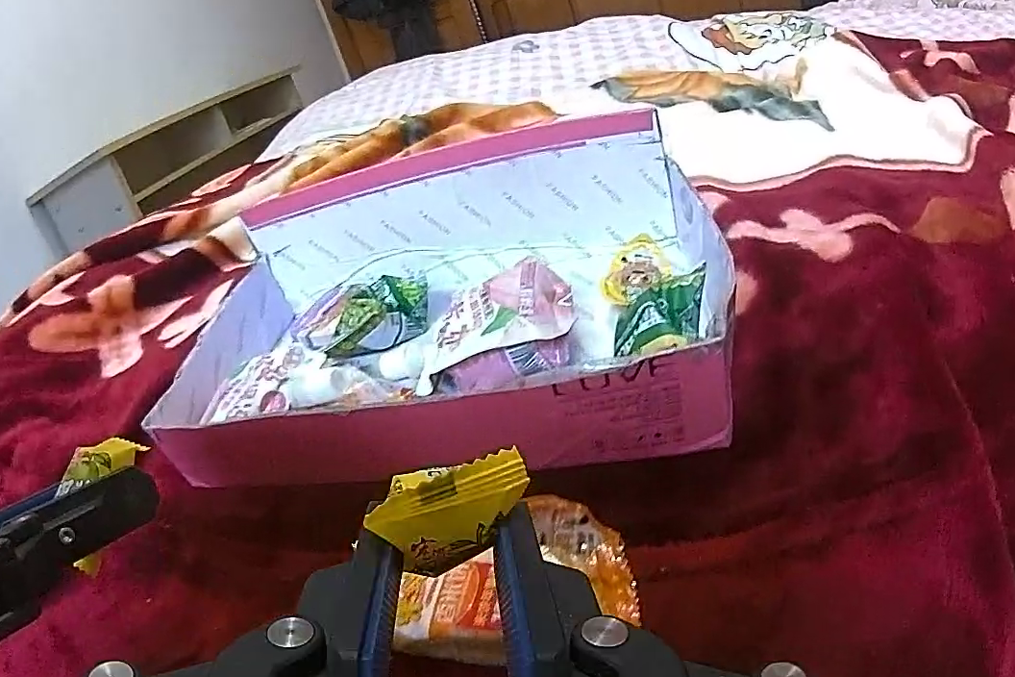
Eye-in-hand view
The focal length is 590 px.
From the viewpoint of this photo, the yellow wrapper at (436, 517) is 10.2 centimeters away.
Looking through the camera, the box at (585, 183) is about 31.7 centimeters away.
